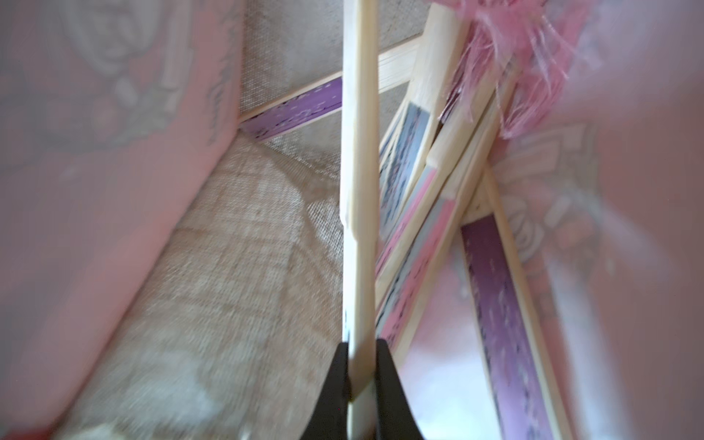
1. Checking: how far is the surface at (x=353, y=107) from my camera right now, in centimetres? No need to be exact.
8 centimetres
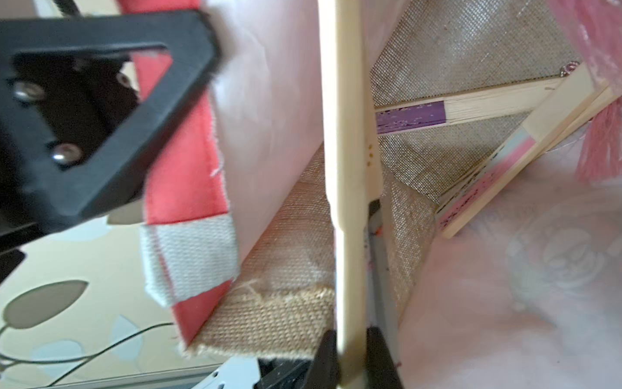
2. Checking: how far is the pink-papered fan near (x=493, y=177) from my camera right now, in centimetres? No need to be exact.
22 centimetres
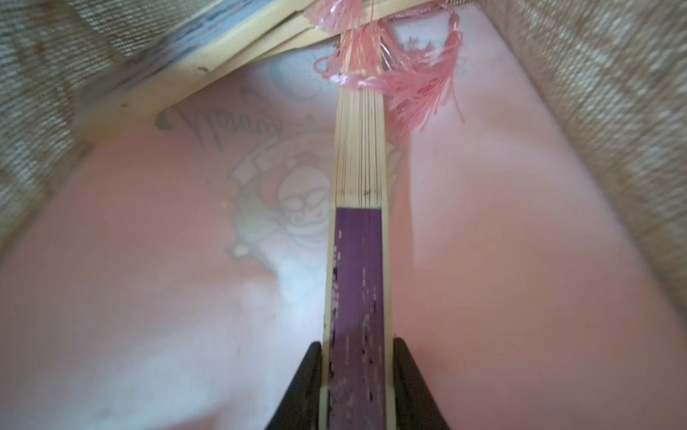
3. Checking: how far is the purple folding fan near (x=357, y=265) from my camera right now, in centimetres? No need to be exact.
10 centimetres
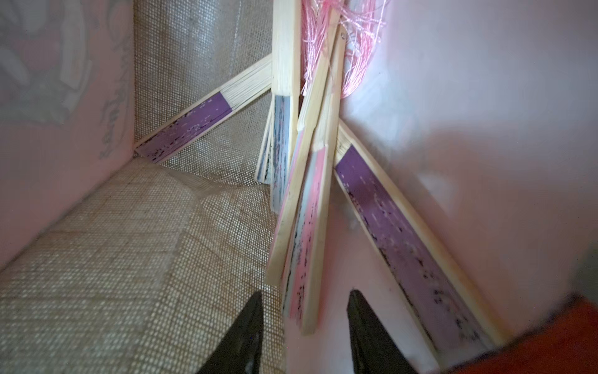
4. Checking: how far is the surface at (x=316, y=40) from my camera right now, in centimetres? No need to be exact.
15 centimetres
